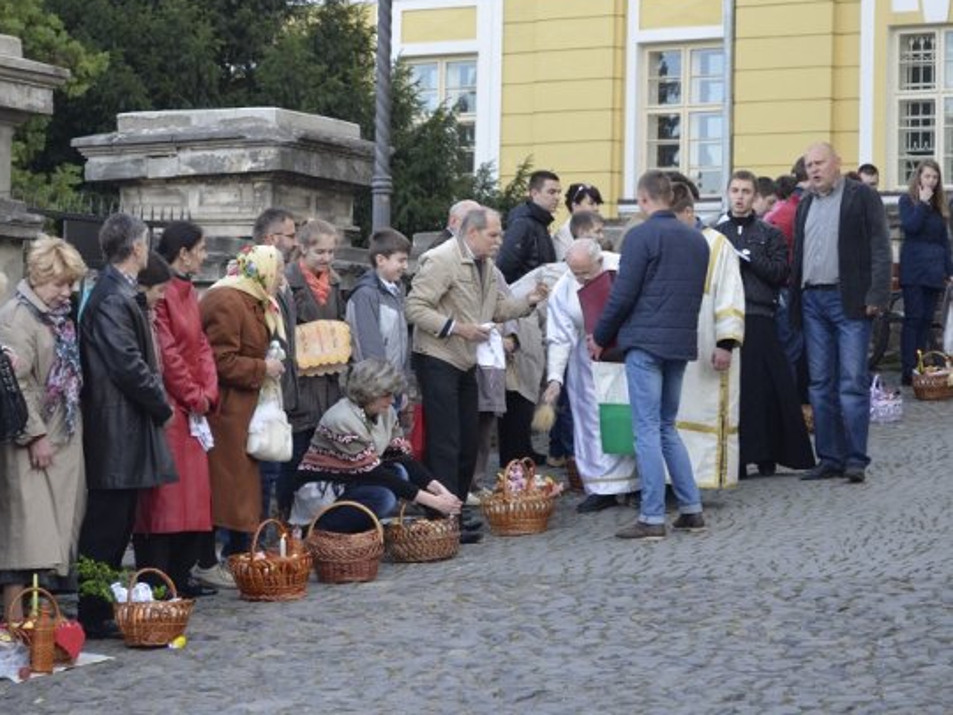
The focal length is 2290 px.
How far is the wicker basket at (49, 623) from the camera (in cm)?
885.9
